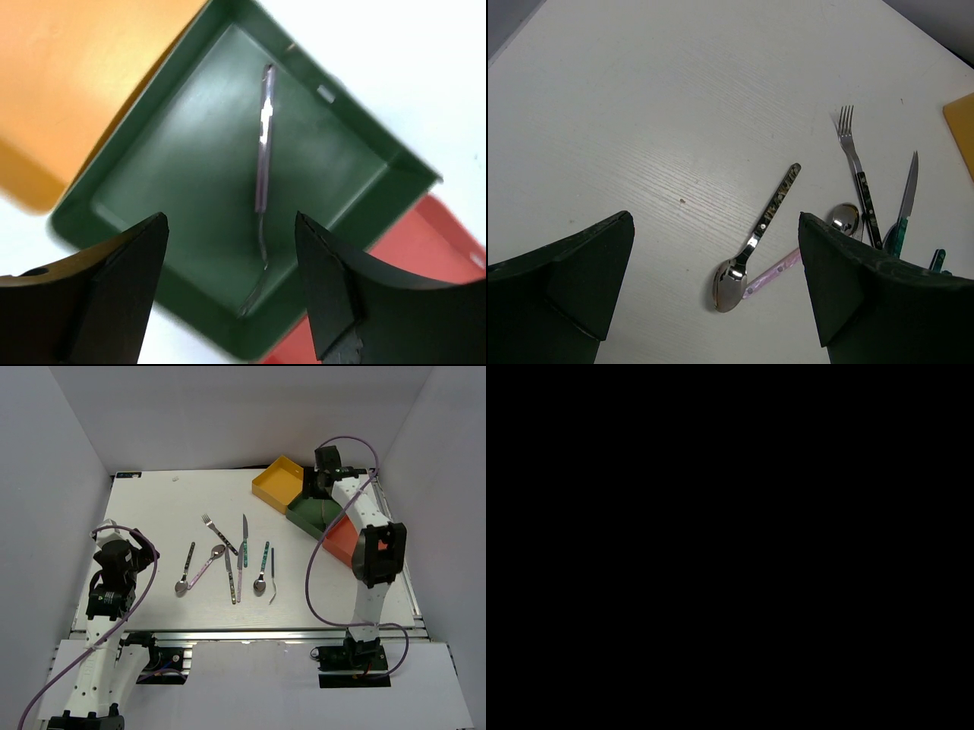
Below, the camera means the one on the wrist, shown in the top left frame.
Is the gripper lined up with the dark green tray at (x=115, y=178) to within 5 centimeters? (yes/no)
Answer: no
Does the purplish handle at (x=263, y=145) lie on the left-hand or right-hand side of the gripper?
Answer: right
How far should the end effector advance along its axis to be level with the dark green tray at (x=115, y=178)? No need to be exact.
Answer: about 3 inches
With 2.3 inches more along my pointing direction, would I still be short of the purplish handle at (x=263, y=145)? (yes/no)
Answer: yes
